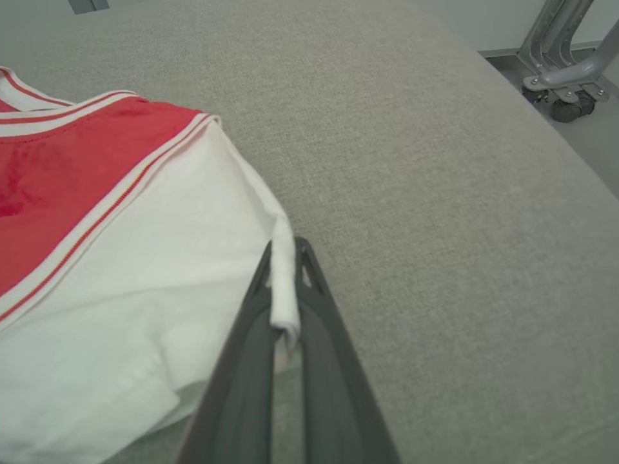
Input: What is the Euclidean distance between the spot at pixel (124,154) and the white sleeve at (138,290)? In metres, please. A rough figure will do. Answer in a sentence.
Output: The distance separating the spot at pixel (124,154) and the white sleeve at (138,290) is roughly 0.08 metres.
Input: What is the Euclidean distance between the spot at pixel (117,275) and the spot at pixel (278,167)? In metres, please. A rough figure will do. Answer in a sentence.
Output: The distance separating the spot at pixel (117,275) and the spot at pixel (278,167) is roughly 0.10 metres.
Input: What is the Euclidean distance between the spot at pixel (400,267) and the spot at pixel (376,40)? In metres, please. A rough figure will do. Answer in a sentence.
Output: The distance separating the spot at pixel (400,267) and the spot at pixel (376,40) is roughly 0.22 metres.
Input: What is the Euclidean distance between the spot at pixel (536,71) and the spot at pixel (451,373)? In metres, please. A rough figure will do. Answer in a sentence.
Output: The distance separating the spot at pixel (536,71) and the spot at pixel (451,373) is roughly 0.87 metres.
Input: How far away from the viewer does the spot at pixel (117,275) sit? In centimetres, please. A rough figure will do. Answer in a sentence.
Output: In camera coordinates, the spot at pixel (117,275) has a depth of 14 centimetres.
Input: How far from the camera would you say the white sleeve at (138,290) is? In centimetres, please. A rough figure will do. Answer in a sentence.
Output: Along the camera's viewing axis, the white sleeve at (138,290) is 14 centimetres out.
